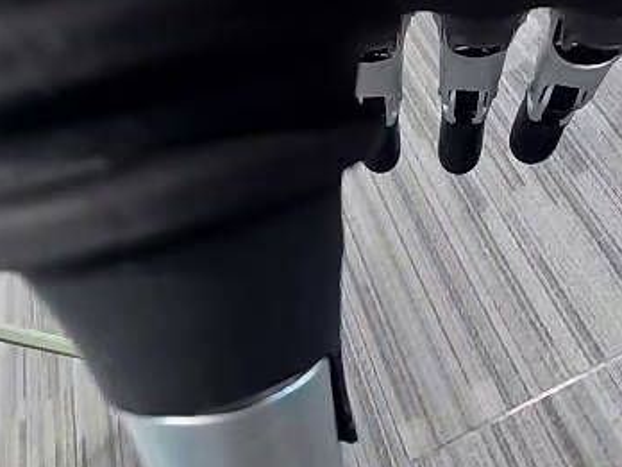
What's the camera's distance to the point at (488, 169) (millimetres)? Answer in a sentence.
The depth of the point at (488, 169) is 820 mm.
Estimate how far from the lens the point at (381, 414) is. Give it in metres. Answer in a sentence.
Looking through the camera, the point at (381, 414) is about 0.741 m away.
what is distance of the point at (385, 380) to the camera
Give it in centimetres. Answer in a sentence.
Measured from the camera, the point at (385, 380) is 76.2 cm away.
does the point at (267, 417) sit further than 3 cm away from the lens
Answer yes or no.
yes
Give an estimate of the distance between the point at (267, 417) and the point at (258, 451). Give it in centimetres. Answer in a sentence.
The actual distance between the point at (267, 417) and the point at (258, 451) is close to 0.5 cm.
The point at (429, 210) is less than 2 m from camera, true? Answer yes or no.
yes
